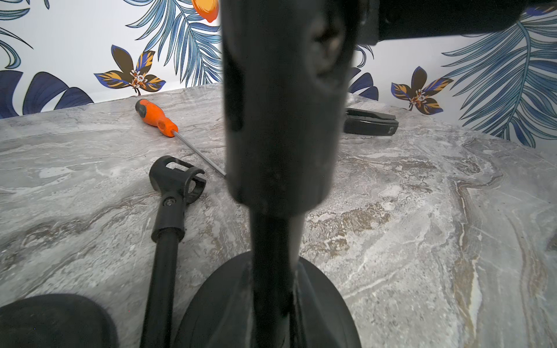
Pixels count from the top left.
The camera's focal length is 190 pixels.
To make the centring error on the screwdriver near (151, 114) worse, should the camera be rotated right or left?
right
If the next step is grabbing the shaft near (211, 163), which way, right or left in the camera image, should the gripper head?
left
